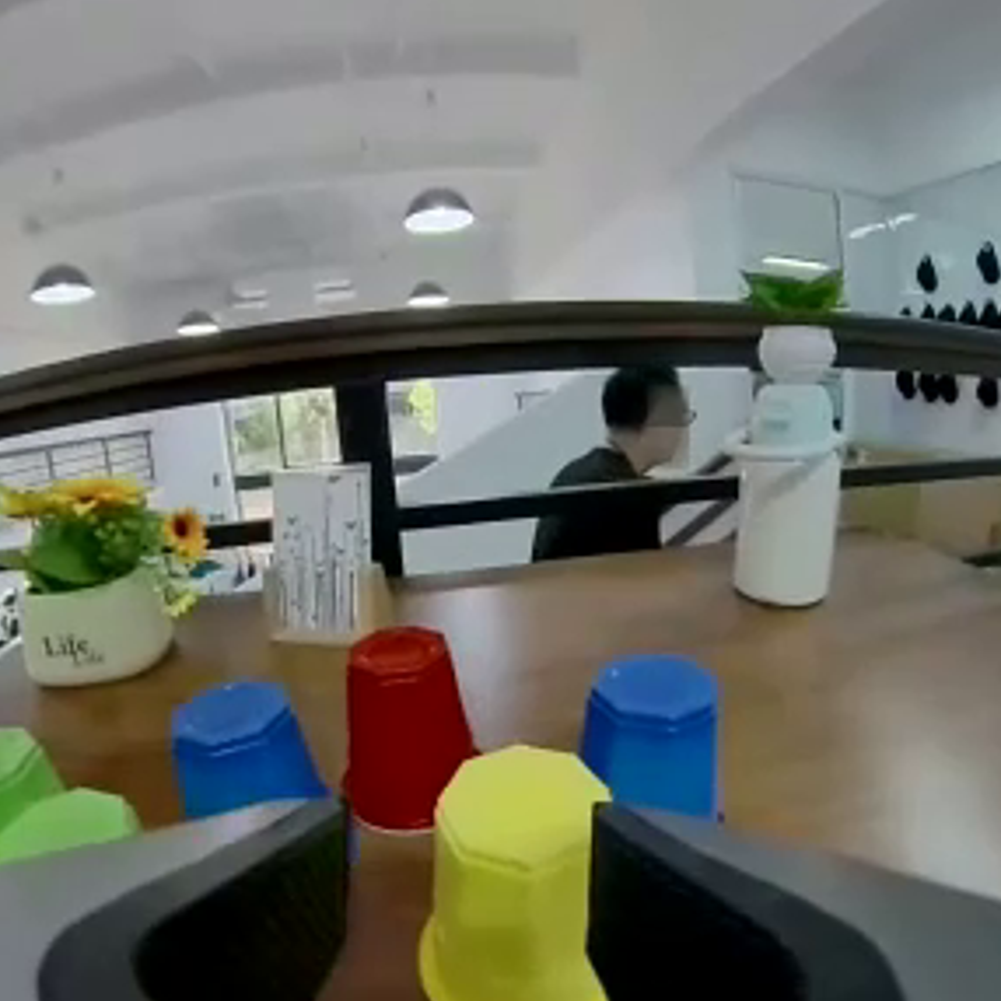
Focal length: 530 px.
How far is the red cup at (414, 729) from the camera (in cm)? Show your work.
True size ≈ 5.3 cm
Opposite edges: (349, 728), (468, 731)
Size in pixels = √((468 - 349)² + (731 - 728)²) = 119 px
Depth = focal length · true size / size in pixels = 530 · 5.3 / 119 = 23.6 cm
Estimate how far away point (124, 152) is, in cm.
312.4
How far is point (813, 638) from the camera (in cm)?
34.8
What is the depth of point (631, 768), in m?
0.173
